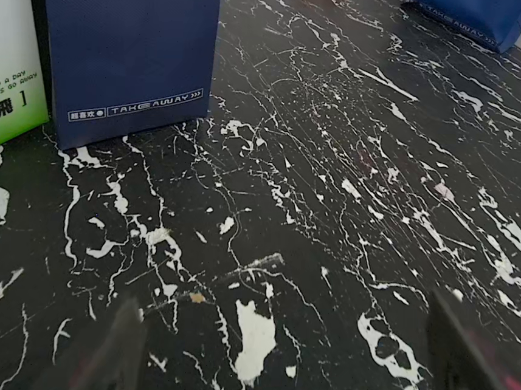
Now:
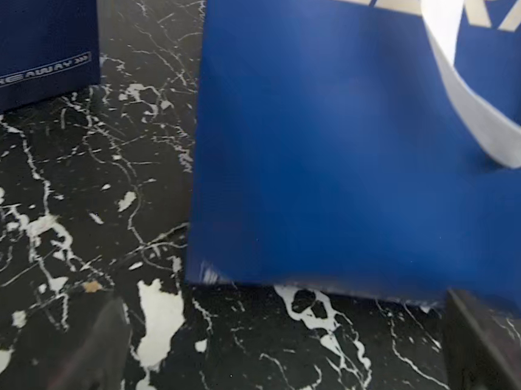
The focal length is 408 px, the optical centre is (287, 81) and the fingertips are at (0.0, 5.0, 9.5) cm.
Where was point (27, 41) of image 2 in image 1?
[158, 74]
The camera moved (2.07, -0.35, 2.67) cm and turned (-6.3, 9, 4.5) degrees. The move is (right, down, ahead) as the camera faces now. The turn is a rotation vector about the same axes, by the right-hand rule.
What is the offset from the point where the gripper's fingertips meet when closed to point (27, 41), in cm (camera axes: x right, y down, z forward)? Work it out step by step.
Match in image 1: (158, 74)
Lens distortion: small
Without the rotation = (158, 74) rotated by (6.3, -9, -4.5) degrees = (80, 40)
Shift in x = 80 - 27 = 53 px
Pixels from centre = 80 - 287 = -207 px
Depth = (focal length * move right - pixels from centre * move ahead) / shift = (408 * 2.07 - (-207) * 2.67) / 53 = (844.56 - (-552.69)) / 53 = 1397.25 / 53 = 26.4 cm
Right of the camera ~ -16.9 cm
Down from the camera ~ -2.4 cm
From the fingertips = (right, down, depth) - fingertips = (-16.9, -2.4, 26.4) - (0.0, 5.0, 9.5) = (-16.9, -7.4, 16.9) cm
Between the fingers? no
